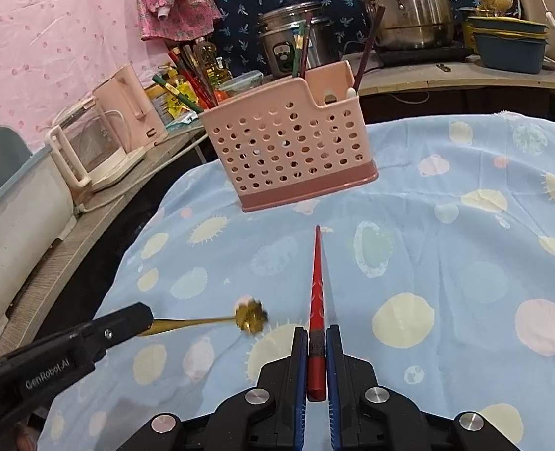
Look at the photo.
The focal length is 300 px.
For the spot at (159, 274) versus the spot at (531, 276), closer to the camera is the spot at (531, 276).
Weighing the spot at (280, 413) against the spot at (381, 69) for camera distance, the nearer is the spot at (280, 413).
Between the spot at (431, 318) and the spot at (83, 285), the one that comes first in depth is the spot at (431, 318).
